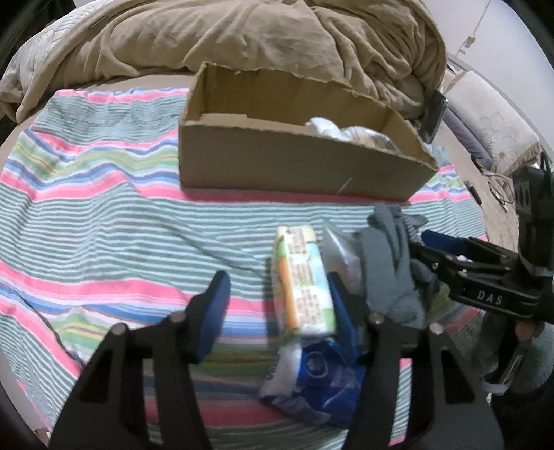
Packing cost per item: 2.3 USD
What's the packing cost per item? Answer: 2.3 USD
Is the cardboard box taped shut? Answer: No, its top is open.
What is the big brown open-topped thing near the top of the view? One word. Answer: Box
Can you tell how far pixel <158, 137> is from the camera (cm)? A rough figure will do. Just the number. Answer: 20
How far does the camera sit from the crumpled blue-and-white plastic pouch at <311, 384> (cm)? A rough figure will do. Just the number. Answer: 9
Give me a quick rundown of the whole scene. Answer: An open cardboard box sits on a bed with a striped, wavy-patterned cover, and a few small packaged items lie in front of it. Dark gripper fingers reach in from the bottom edge, and a black jointed device is on the right. A beige blanket is bunched up behind the box.
